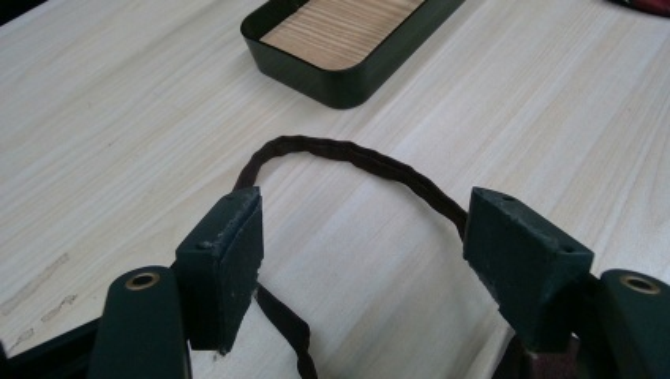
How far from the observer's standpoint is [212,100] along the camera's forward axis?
236mm

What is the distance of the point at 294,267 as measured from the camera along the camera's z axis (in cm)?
16.7

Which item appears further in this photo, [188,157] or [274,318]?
[188,157]

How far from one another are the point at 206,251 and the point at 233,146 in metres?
0.153

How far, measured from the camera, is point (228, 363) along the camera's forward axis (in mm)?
148

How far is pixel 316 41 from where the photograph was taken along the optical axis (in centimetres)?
23.8

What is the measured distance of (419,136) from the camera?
0.642 ft

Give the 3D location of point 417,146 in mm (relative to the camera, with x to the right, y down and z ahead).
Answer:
(46, -25, 192)

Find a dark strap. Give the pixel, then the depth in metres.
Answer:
[356,153], 0.193 metres

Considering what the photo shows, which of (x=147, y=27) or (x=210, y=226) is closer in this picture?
(x=210, y=226)

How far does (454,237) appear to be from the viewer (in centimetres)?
16.3

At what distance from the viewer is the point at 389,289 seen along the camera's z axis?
155 millimetres

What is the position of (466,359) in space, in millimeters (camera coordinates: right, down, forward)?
(53, 68, 137)

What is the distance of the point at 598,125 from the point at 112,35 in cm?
37.1

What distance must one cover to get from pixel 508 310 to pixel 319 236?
0.103m

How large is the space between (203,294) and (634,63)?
0.260 m

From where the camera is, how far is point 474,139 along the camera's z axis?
0.189 meters

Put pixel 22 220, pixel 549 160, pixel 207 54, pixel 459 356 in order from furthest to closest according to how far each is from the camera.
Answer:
pixel 207 54, pixel 22 220, pixel 549 160, pixel 459 356
